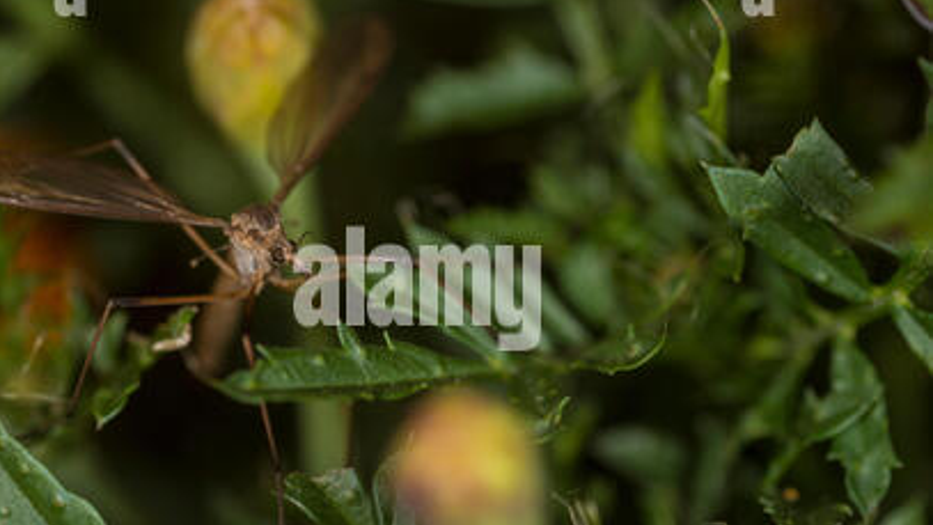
Question: Taking depth into account, what's the distance between the green leaf near (349, 372) and the crane fly near (157, 202), in centimetres? Roughly is fine. Answer in a sentence.
Answer: The distance is about 3 centimeters.

Question: i need the depth for the crane fly near (157, 202)
(Unit: centimetres) Roughly is fine. Tell me briefly.
Answer: Close to 14 centimeters.

Question: the depth at the green leaf near (349, 372), in centimetres? Roughly is fine. Tell me briefly.
Answer: Maybe 12 centimeters.

Question: Compute the depth of the spot at (505, 455) in camera coordinates. (Unit: centimetres) Roughly is fine. Answer in a sentence.
Answer: That's 13 centimeters.

Question: Can you measure the spot at (505, 455) to the spot at (246, 17), in centimetres? Roughly is fine. Tell me briefly.
Answer: approx 5 centimeters

Question: Depth estimate for the spot at (443, 17), please. (Unit: centimetres) Roughly is fine. Answer in a sentence.
Answer: It's roughly 18 centimeters from the lens.

Question: What's the distance to the spot at (787, 328) from the camera position, in centimetres? Roughly is fine. Tell me briefly.
Answer: Maybe 14 centimeters.

